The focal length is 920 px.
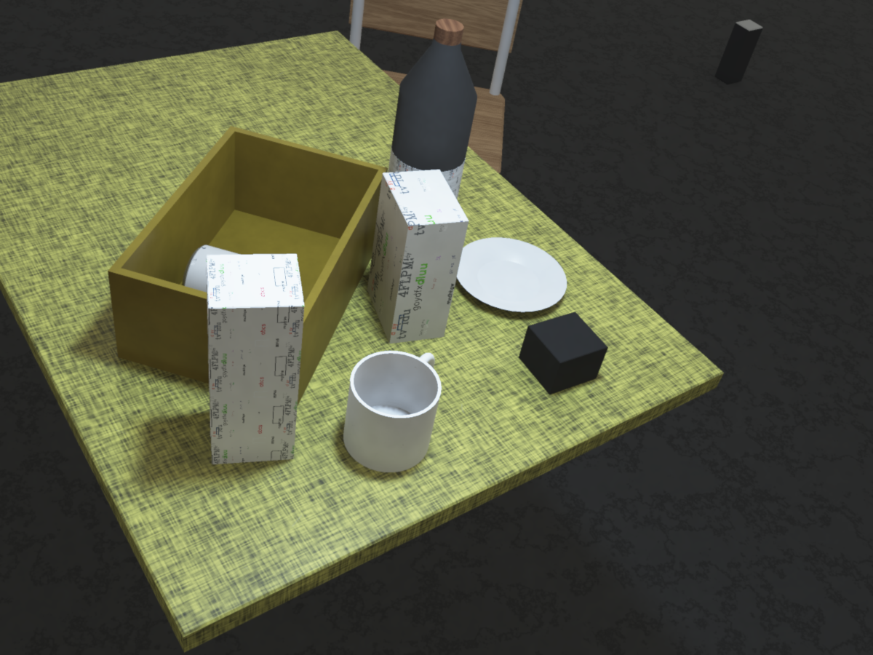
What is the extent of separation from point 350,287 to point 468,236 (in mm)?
223

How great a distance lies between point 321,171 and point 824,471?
1655mm

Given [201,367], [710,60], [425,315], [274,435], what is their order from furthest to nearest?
[710,60] > [425,315] > [201,367] > [274,435]

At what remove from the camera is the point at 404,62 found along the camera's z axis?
11.362ft

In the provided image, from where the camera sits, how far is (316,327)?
95.1 centimetres

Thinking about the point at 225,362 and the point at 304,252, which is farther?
the point at 304,252

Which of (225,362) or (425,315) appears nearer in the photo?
(225,362)

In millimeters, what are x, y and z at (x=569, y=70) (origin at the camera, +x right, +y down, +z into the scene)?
(522, -1009, 3617)

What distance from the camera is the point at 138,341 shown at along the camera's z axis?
0.955 m

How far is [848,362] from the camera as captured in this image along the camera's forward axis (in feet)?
8.412

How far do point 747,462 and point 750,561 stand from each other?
291mm

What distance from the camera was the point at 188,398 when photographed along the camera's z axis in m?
0.953

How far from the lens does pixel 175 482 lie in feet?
2.871

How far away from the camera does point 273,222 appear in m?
1.184

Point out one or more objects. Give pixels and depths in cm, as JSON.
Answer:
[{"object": "mug", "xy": [396, 396], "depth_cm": 97.1}, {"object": "box", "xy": [253, 355], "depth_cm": 80.5}]

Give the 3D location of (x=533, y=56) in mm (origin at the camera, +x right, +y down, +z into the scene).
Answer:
(387, -1080, 3664)

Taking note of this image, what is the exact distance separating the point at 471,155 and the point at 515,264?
0.855ft

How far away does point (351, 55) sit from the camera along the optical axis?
155.2 centimetres
